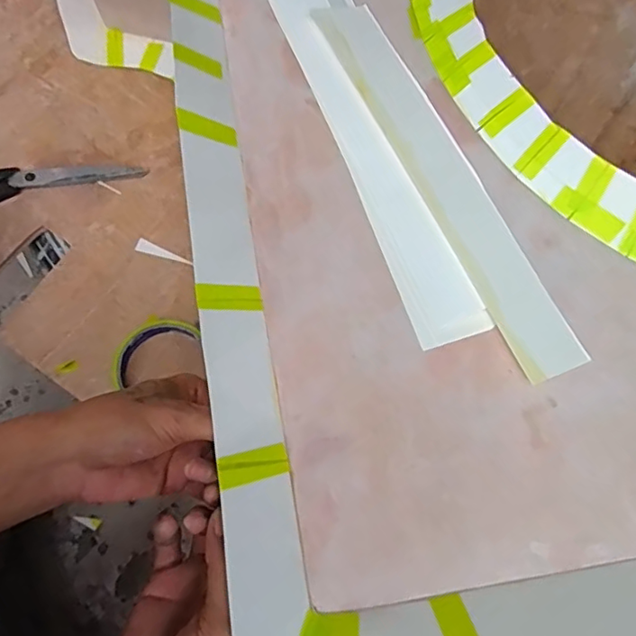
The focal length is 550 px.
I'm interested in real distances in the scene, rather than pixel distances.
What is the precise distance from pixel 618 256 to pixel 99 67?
556 mm

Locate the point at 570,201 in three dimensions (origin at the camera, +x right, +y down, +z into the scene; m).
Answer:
(0.184, -0.085, 0.399)

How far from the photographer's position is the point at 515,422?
1.149ft

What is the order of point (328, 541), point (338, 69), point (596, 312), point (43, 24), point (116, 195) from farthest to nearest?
point (43, 24), point (116, 195), point (338, 69), point (596, 312), point (328, 541)

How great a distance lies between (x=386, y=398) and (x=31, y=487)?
216 millimetres

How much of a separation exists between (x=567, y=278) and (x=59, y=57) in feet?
1.889

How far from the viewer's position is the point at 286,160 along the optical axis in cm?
41.4

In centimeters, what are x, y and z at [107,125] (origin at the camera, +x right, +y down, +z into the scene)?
(-22.2, -20.3, 57.8)

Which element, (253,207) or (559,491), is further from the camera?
(253,207)

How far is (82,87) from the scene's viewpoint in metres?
0.597

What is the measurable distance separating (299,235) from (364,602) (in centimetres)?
23.7

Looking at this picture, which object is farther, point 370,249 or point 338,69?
point 338,69

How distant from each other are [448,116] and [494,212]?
0.091 meters

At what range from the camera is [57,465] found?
32.1 centimetres

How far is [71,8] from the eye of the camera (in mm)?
630

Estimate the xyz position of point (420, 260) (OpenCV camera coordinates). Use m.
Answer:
(0.072, -0.040, 0.386)

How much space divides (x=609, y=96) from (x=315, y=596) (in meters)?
0.594

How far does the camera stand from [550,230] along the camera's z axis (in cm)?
39.9

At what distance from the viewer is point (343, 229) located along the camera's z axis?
39.5cm

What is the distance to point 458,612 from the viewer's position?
0.312 meters

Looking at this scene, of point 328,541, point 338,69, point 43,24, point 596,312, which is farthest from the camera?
point 43,24

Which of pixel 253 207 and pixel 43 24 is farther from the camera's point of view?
pixel 43 24

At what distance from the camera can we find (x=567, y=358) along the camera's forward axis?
364mm
